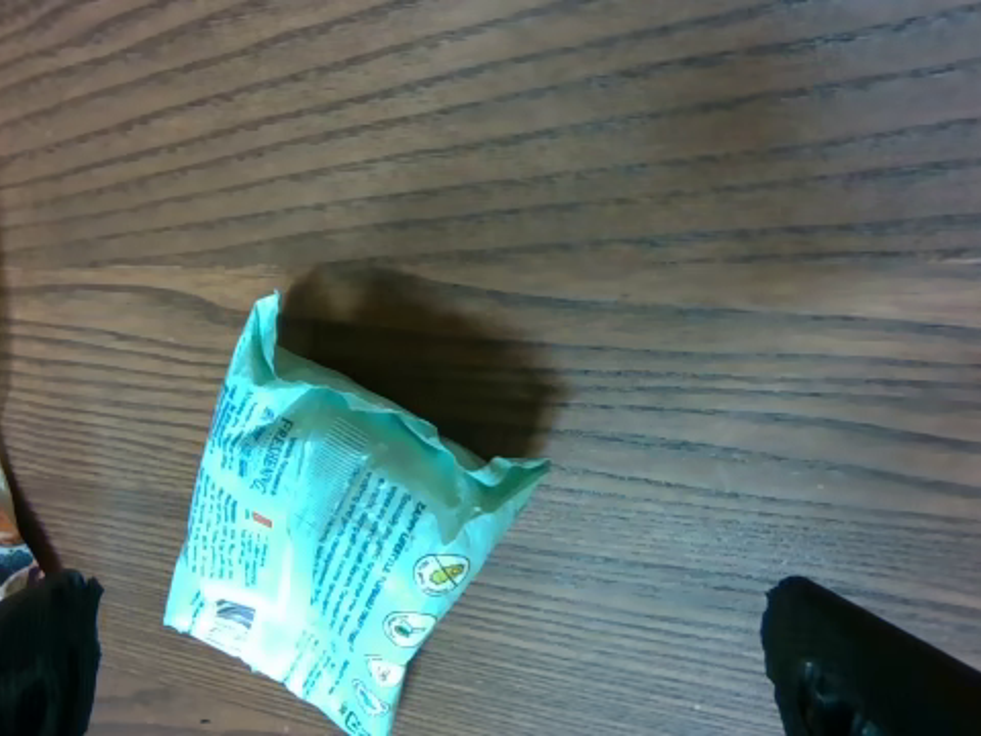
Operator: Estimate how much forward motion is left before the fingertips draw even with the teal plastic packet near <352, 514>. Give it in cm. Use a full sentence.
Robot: To be level with the teal plastic packet near <352, 514>, the gripper must still advance 4.3 cm.
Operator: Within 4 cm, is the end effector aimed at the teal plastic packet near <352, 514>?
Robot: Yes
